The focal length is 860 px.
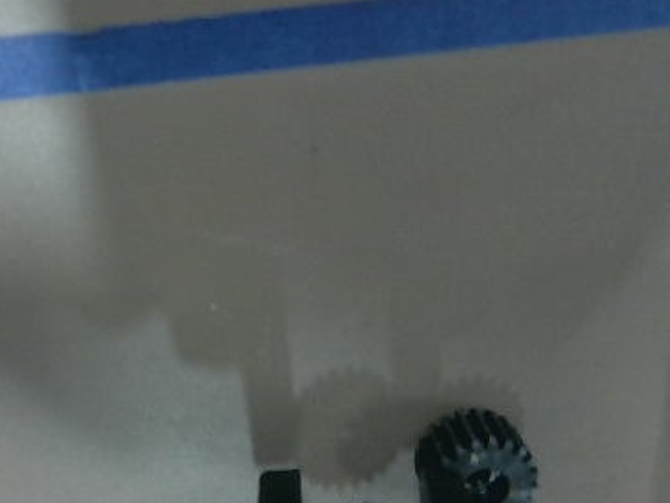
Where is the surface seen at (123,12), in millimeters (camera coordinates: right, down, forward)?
(-33, -38, 133)

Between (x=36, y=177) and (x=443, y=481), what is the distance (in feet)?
0.291

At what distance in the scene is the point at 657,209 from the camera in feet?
0.534

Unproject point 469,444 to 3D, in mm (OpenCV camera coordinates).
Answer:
(25, 36, 164)

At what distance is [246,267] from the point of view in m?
0.153

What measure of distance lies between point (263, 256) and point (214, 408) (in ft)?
0.106

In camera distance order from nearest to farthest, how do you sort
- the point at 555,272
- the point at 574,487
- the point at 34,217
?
the point at 34,217, the point at 555,272, the point at 574,487

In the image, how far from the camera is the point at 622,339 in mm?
173

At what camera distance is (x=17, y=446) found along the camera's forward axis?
0.523ft

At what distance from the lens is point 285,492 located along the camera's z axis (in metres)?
0.149

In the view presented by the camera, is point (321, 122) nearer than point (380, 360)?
Yes

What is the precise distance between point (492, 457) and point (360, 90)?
7.3cm

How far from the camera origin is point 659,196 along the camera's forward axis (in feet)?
0.531

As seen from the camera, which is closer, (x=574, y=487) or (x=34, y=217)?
(x=34, y=217)

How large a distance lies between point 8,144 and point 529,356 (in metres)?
0.104

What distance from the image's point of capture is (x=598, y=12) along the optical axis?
14.6 cm

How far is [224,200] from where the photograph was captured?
0.485ft

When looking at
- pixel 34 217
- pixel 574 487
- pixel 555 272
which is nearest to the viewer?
pixel 34 217

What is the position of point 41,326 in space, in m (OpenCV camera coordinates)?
(-0.052, 0.013, 0.151)

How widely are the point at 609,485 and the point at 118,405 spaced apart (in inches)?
4.07

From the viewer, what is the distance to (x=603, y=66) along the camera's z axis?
0.493 ft

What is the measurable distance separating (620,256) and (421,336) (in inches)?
1.59

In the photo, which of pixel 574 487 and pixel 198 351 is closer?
pixel 198 351
